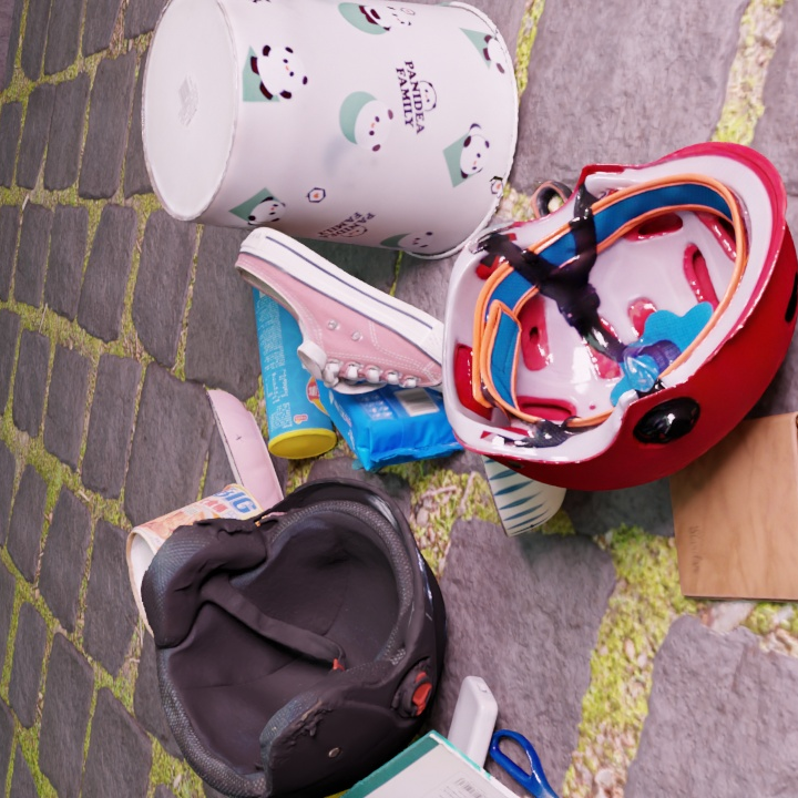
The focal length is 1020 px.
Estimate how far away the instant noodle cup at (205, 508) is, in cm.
99.5
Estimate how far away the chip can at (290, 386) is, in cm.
109.1
